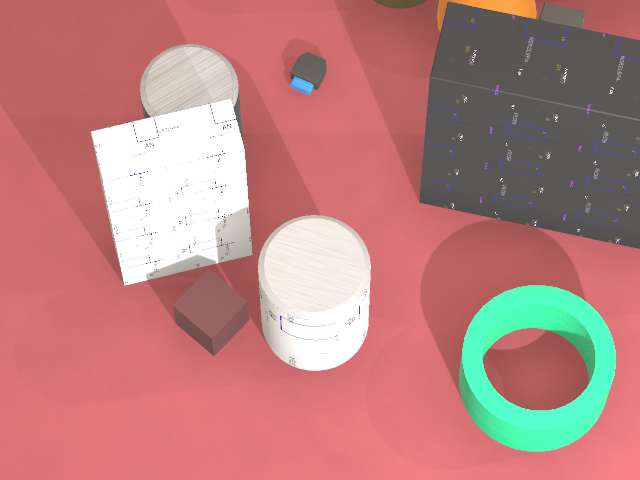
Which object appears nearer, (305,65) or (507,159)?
(507,159)

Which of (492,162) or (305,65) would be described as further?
(305,65)

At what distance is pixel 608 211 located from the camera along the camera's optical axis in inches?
68.71

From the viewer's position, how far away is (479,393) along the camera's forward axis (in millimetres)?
1704

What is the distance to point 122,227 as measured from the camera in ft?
5.539

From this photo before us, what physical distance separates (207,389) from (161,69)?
22.3cm

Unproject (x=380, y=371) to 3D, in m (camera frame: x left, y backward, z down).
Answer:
(-0.042, -1.760, 0.091)

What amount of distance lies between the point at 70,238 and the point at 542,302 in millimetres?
336

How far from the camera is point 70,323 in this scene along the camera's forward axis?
1.774 meters

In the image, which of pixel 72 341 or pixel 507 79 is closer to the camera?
pixel 507 79

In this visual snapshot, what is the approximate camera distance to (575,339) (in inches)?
69.10

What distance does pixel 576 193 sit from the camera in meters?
1.730

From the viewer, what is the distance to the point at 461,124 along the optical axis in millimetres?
1670

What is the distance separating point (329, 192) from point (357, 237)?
0.442 feet

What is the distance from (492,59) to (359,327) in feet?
0.710

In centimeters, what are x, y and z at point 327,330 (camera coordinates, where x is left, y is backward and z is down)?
(-0.5, -168.3, 6.0)

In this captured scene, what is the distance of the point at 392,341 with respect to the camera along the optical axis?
1769 mm
